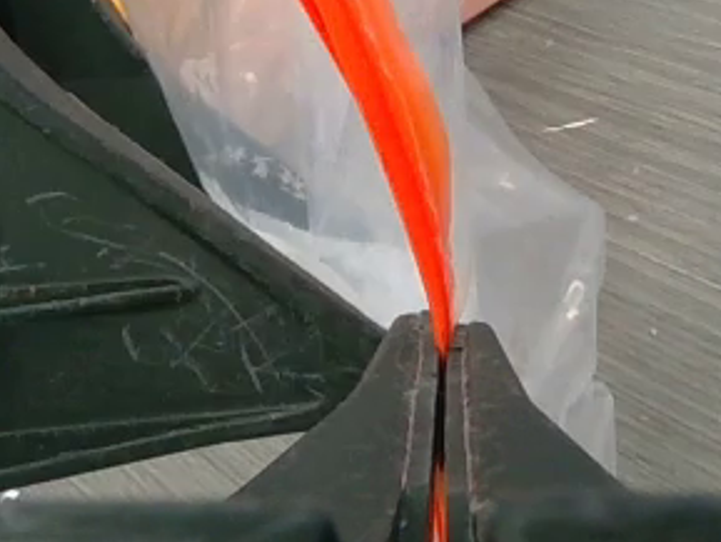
Is the spot at pixel (577,203) less than 30 inches out from the lens?
Answer: Yes.
Is the spot at pixel (170,358) less than 9 inches out from the lens?
Answer: Yes.
Is the spot at pixel (128,415) less than 10 inches out from the lens?
Answer: Yes.
Is the spot at pixel (350,365) less than 10 inches out from the lens?
Answer: Yes.
Is the spot at pixel (672,168) less than 30 inches out from the lens?
Answer: Yes.
Is the spot at pixel (13,228) less than 3 inches out from the lens?
Answer: No.
Depth of the spot at pixel (622,328) from the viewer?
Answer: The estimated depth of the spot at pixel (622,328) from the camera is 14.5 inches.
